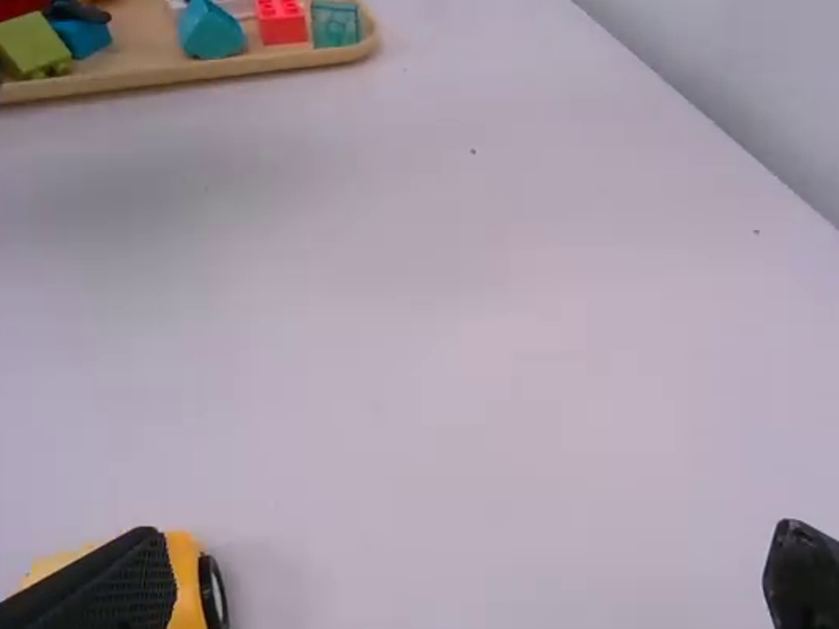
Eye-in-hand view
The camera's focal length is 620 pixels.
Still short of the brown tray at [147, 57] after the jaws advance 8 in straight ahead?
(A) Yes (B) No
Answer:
A
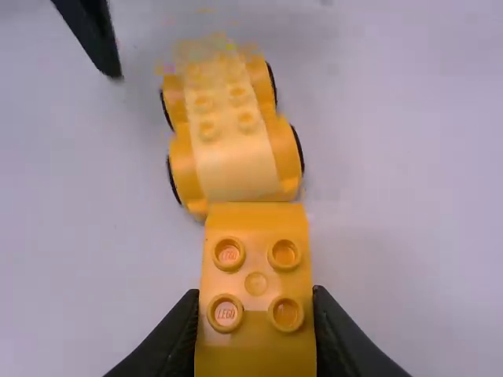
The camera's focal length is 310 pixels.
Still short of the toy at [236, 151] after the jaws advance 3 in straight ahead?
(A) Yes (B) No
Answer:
B
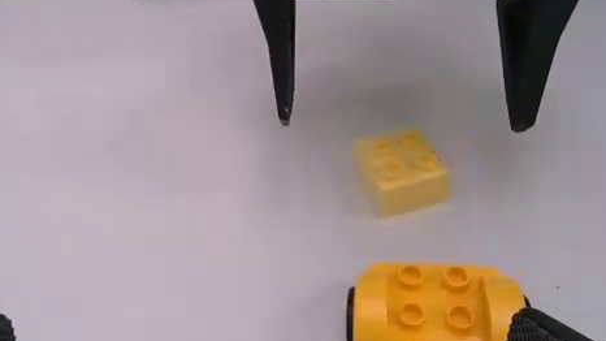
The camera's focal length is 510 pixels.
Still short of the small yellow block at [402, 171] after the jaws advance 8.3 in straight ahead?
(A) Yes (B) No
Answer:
B
